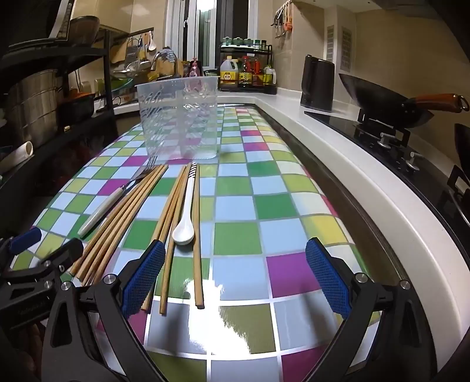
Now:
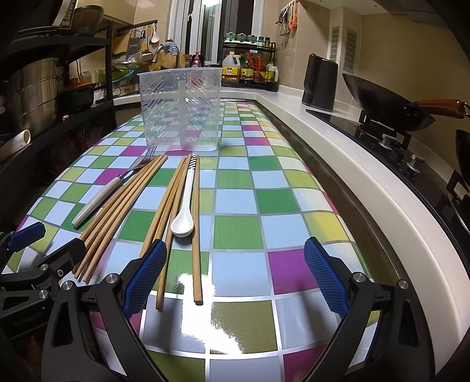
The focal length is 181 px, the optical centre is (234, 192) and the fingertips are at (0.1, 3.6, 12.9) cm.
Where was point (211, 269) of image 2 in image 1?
[211, 274]
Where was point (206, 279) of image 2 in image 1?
[206, 284]
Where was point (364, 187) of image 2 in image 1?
[362, 188]
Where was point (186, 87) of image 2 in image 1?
[184, 94]
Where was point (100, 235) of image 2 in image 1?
[105, 245]
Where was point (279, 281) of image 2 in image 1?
[277, 284]
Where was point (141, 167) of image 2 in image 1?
[143, 177]
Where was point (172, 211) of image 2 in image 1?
[174, 219]
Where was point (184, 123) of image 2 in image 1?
[183, 131]
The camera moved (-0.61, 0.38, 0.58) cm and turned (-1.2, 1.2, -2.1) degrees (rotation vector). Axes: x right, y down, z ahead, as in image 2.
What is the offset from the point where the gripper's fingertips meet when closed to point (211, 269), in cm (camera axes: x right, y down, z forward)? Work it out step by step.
Match in image 1: (211, 274)
Lens distortion: small
Corrected for the turn = (211, 274) rotated by (1.2, -1.2, 2.1) degrees = (204, 269)
Shift in x = 204 - 211 = -7 px, too small to triangulate
Depth: about 14.4 cm
Right of the camera: about -2.0 cm
Down from the camera: about 6.5 cm
From the fingertips = (right, down, depth) - fingertips = (-2.0, 6.5, 14.4) - (0.1, 3.6, 12.9) = (-2.1, 2.9, 1.5) cm
Between the fingers? no
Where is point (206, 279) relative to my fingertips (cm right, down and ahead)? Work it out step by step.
Match in image 1: (206, 284)
Lens distortion: too large to triangulate
Depth: about 13.6 cm
Right of the camera: about -2.4 cm
Down from the camera: about 7.2 cm
From the fingertips = (right, down, depth) - fingertips = (-2.4, 7.2, 13.6) - (0.1, 3.6, 12.9) = (-2.5, 3.6, 0.7) cm
Between the fingers? no
